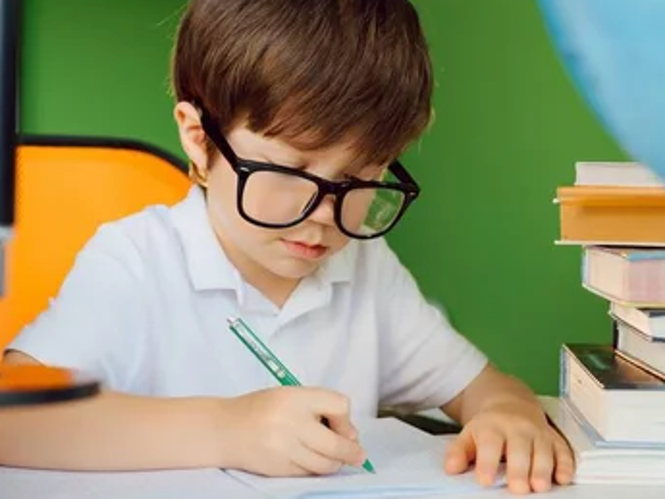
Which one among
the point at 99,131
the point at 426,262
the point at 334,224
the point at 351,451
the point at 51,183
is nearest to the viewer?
the point at 351,451

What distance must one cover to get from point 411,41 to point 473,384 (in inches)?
12.6

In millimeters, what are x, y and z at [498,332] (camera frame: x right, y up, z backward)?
(218, -109, -1487)

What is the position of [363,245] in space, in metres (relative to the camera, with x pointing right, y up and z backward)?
(0.03, 0.00, -1.13)

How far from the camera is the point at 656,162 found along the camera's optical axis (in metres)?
0.40

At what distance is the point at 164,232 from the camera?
1037 mm

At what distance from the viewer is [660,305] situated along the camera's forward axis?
707 millimetres

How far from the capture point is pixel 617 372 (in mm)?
747

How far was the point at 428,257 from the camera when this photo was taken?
188 cm

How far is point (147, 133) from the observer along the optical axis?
3301mm

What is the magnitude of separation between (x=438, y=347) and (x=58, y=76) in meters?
2.43

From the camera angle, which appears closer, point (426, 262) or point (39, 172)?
point (39, 172)

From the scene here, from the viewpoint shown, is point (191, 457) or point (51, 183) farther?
point (51, 183)

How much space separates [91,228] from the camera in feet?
3.56

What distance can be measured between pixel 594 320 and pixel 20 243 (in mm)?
587

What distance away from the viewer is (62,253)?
1058 mm

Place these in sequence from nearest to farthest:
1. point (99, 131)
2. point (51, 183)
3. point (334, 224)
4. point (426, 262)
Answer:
1. point (334, 224)
2. point (51, 183)
3. point (426, 262)
4. point (99, 131)

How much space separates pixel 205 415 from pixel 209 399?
0.09ft

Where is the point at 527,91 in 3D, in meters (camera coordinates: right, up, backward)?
(0.24, 0.19, -1.39)

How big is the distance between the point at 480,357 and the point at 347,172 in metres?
0.28

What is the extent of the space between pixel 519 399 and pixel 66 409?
34 centimetres

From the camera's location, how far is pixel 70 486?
0.66 meters
